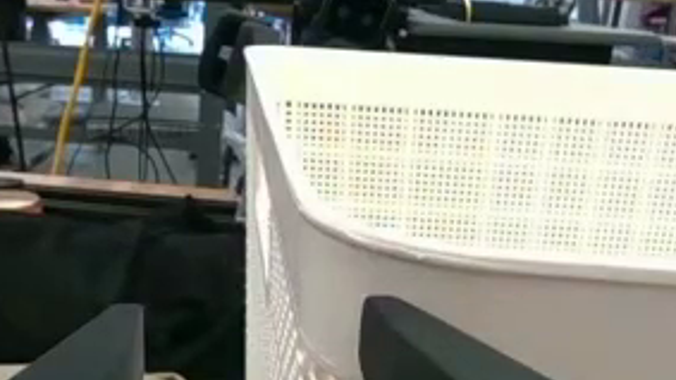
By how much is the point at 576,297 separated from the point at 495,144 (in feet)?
0.899

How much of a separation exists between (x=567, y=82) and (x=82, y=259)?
0.925ft

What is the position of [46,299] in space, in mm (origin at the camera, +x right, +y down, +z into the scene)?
(-163, 62, 413)

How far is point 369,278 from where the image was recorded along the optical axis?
0.456 feet

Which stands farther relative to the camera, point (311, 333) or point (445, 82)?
point (445, 82)

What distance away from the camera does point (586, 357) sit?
0.149 m

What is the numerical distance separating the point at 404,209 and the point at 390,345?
1.025 ft

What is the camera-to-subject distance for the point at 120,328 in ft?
0.290

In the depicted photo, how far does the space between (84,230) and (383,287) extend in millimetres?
380

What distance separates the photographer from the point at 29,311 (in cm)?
41.3

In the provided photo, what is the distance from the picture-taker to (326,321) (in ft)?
0.486

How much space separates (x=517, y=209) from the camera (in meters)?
0.419

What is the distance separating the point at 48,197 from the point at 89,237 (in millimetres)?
411

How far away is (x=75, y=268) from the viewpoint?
0.434m

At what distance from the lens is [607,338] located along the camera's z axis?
14.8 cm

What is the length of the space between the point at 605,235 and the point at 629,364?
0.287 m

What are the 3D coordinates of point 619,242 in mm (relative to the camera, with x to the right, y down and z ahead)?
(140, 27, 427)

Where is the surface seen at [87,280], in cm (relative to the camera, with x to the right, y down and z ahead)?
(-14.4, 5.2, 42.6)

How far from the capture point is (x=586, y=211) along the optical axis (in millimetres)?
425
